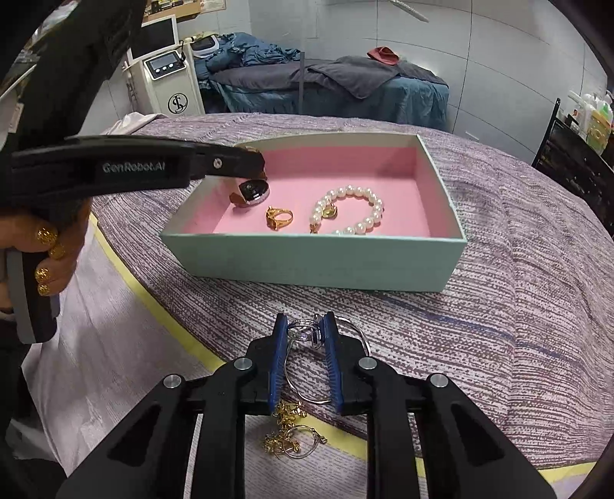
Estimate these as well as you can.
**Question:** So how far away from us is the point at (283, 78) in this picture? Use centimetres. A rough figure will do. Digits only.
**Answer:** 80

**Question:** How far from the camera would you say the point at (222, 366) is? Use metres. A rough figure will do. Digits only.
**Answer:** 0.08

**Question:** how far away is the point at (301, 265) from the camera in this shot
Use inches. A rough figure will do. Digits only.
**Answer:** 6

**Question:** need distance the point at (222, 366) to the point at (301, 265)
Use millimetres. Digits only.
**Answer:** 78

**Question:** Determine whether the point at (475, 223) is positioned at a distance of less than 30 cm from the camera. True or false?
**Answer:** true

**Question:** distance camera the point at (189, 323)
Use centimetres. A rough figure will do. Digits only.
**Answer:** 15

